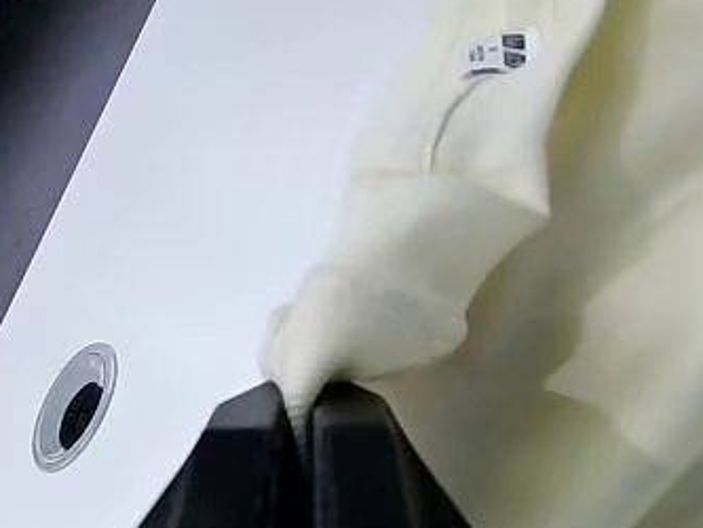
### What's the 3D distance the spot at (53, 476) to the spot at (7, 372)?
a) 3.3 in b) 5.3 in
b)

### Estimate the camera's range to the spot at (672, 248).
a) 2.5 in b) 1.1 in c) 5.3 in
c)

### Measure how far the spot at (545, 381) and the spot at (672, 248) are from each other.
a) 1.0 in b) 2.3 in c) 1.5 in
c)

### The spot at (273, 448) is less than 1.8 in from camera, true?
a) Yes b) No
b)

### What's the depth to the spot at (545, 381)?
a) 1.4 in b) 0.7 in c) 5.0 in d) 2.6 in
c)

